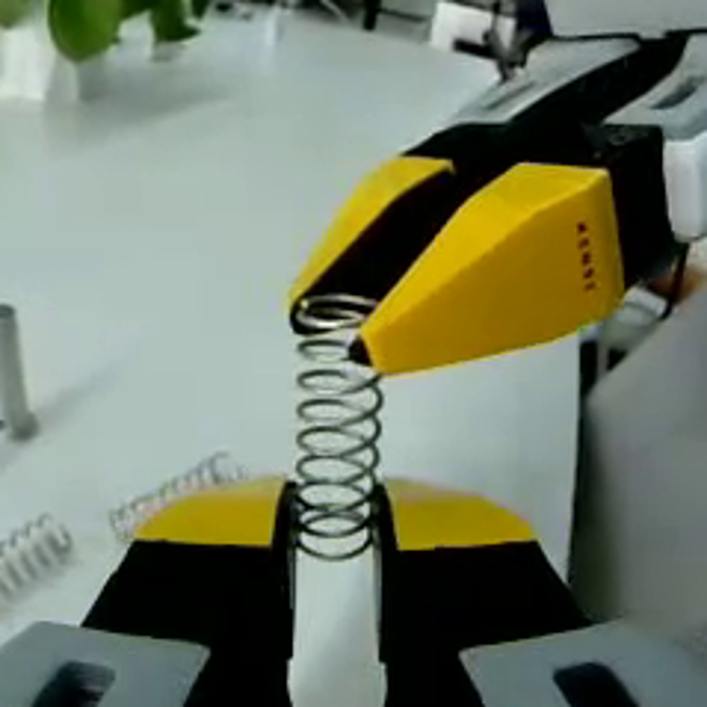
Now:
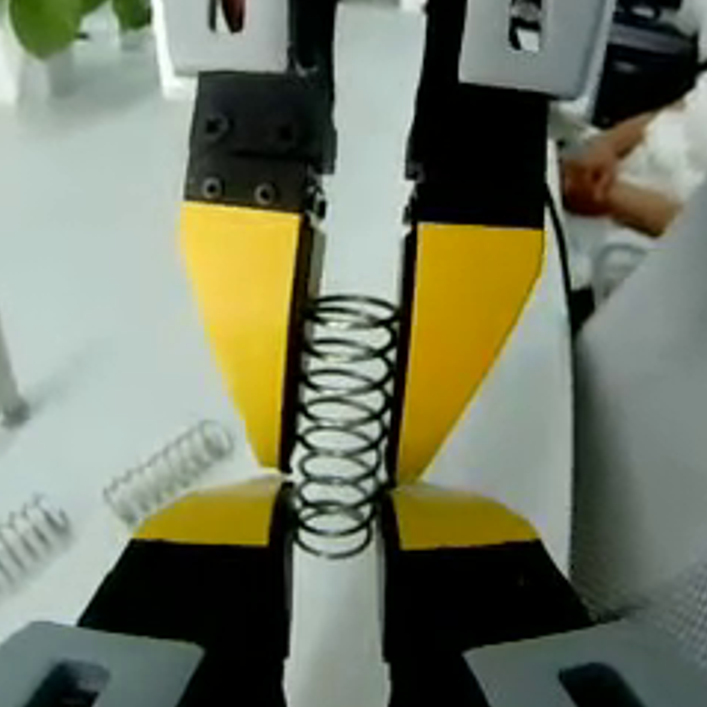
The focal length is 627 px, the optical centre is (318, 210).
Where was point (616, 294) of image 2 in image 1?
[631, 356]
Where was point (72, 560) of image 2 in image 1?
[73, 580]
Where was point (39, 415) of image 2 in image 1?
[49, 433]
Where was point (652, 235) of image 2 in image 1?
[668, 299]
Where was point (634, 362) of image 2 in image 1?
[643, 427]
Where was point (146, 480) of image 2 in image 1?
[154, 510]
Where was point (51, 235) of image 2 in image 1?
[72, 245]
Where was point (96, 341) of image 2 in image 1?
[111, 361]
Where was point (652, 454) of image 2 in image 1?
[652, 522]
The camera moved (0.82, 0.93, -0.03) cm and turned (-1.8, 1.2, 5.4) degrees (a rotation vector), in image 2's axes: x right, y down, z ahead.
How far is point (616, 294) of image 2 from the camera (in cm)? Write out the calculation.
In image 1: (631, 356)
Lens distortion: too large to triangulate
Estimated depth ≈ 31.2 cm
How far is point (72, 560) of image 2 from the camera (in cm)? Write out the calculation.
In image 1: (73, 580)
Lens distortion: too large to triangulate
Estimated depth ≈ 17.1 cm
